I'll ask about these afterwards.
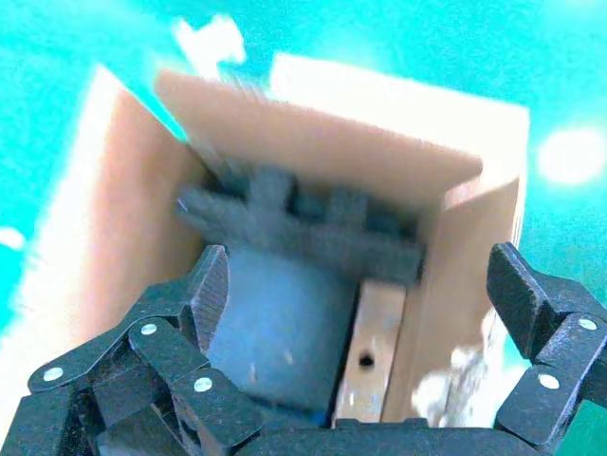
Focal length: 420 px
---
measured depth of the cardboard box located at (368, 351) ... 17.9 in.
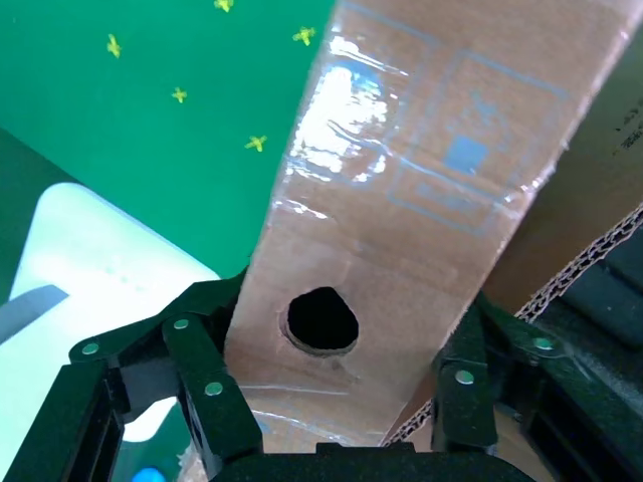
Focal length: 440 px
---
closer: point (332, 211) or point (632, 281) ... Point (332, 211).
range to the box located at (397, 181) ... 3.7 in.
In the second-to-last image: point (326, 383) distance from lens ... 18.2 in.
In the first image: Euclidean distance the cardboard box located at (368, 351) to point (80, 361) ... 15.5 in.
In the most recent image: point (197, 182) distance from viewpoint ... 15.7 in.
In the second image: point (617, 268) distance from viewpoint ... 14.1 in.
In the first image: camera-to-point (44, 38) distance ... 19.0 in.
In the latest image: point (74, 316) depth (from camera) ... 19.3 in.
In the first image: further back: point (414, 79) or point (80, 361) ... Point (414, 79).
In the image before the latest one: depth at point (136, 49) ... 18.9 in.
